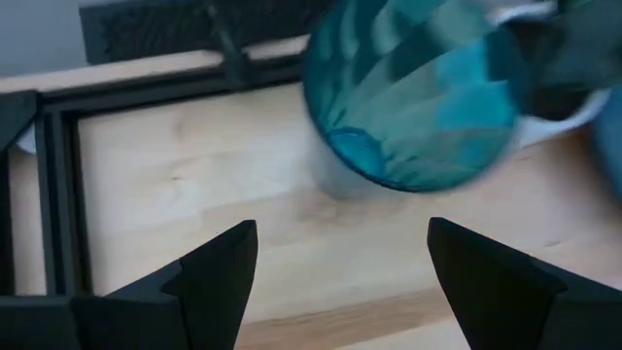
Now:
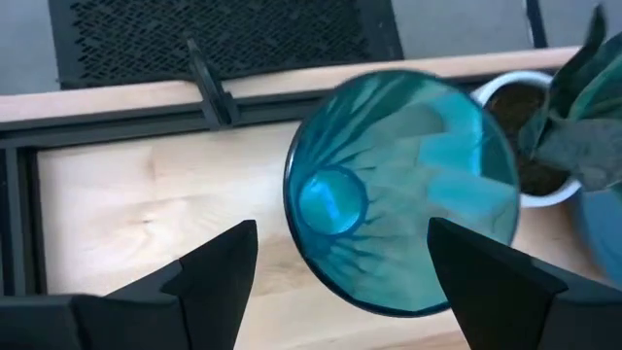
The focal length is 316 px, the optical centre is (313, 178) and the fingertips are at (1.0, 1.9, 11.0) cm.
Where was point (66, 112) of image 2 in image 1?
[103, 80]
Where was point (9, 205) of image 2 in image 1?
[55, 163]
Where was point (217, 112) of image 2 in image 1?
[237, 73]
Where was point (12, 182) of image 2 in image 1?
[57, 142]
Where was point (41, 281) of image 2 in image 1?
[83, 242]
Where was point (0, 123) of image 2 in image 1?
[47, 92]
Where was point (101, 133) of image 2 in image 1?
[135, 97]
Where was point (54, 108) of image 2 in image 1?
[92, 77]
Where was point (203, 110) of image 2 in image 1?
[224, 72]
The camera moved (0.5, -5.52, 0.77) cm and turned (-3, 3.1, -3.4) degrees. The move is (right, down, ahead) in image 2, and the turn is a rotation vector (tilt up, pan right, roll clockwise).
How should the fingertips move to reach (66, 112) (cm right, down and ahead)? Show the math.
Match in image 1: (103, 80)
Lens distortion: small
Without the rotation = (103, 80) rotated by (3, -3.1, 3.4) degrees = (80, 44)
Disparity in y = 44 - 112 = -68 px
Pixels from centre = 44 - 178 = -134 px
Depth = (focal length * move down - pixels from centre * move ahead) / disparity = (316 * (-5.52) - (-134) * 0.77) / (-68) = (-1744.32 - (-103.18)) / (-68) = -1641.14 / (-68) = 24.1 cm
Right of the camera ≈ -19.1 cm
Down from the camera ≈ -5.1 cm
Offset = (right, down, depth) - fingertips = (-19.1, -5.1, 24.1) - (1.0, 1.9, 11.0) = (-20.1, -7.0, 13.1) cm
Between the fingers? no
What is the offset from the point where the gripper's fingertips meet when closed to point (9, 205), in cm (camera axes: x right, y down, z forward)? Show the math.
Match in image 1: (55, 163)
Lens distortion: small
Without the rotation = (55, 163) rotated by (3, -3.1, 3.4) degrees = (26, 129)
Disparity in y = 129 - 205 = -76 px
Pixels from centre = 129 - 178 = -49 px
Depth = (focal length * move down - pixels from centre * move ahead) / disparity = (316 * (-5.52) - (-49) * 0.77) / (-76) = (-1744.32 - (-37.73)) / (-76) = -1706.59 / (-76) = 22.5 cm
Right of the camera ≈ -22.0 cm
Down from the camera ≈ 2.0 cm
Offset = (right, down, depth) - fingertips = (-22.0, 2.0, 22.5) - (1.0, 1.9, 11.0) = (-23.0, 0.1, 11.5) cm
Between the fingers? no
